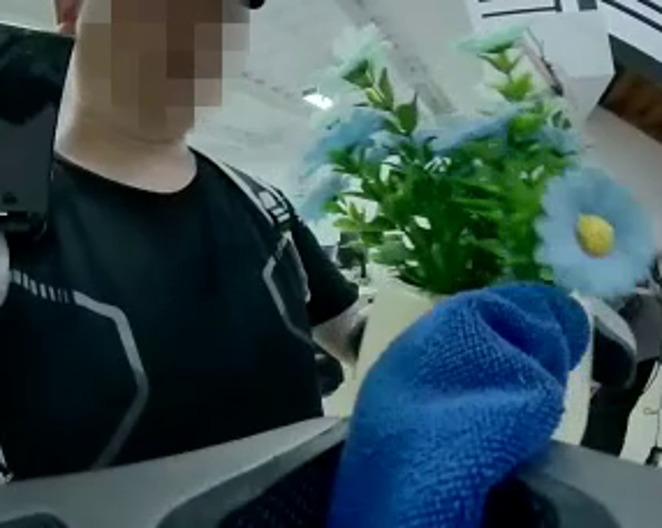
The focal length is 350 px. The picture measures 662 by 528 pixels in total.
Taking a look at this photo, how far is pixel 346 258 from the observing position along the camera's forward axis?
3103mm

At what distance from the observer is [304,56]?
2.93 meters

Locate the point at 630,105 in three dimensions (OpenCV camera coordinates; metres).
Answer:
(3.057, -1.669, 2.584)

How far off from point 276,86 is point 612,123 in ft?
12.77

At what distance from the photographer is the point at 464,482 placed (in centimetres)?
7.3

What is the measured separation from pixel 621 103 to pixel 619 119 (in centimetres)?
38.0

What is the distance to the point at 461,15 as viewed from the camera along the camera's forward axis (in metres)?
1.62

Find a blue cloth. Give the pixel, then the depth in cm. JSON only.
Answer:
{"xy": [431, 478], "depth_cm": 7.5}

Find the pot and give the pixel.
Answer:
(392, 325)

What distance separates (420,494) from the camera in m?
0.07

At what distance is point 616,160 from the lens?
119.44 inches

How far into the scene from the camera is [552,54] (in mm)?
2224

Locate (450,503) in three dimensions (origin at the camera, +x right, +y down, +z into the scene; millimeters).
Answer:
(27, 60, 73)

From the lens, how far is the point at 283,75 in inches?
131.89

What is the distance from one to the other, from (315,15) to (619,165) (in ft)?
11.68
